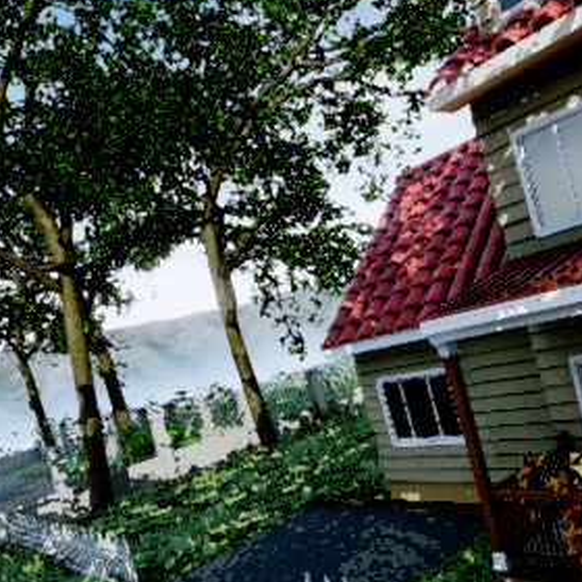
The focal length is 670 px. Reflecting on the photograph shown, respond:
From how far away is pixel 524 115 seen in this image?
8.25 m

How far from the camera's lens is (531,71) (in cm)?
808

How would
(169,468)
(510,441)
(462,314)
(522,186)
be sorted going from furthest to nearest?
(169,468), (510,441), (522,186), (462,314)

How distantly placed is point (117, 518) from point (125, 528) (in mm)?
1855

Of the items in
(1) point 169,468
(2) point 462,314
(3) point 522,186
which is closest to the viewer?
(2) point 462,314

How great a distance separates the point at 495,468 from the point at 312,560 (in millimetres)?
3429

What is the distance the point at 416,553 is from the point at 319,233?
13586 mm

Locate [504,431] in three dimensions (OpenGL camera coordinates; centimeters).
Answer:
(355, -233, -1043)

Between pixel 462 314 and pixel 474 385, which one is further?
pixel 474 385

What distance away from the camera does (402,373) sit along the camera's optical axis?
40.0ft

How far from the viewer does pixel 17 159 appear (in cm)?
1875

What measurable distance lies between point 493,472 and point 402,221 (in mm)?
5591

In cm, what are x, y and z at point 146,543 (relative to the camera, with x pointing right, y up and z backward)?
(-301, -552, -1470)

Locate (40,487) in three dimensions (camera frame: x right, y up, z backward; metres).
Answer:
(-12.15, -9.97, -34.94)

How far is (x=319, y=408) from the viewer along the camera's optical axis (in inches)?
1043

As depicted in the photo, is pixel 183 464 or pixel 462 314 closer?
pixel 462 314

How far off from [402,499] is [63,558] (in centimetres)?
811

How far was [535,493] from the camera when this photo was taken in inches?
269

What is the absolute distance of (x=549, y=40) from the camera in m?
7.30

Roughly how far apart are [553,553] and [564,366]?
7.86 ft

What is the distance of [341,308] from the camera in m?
13.4

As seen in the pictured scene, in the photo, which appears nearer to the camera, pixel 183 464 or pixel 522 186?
pixel 522 186

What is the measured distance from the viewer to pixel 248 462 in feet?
70.4
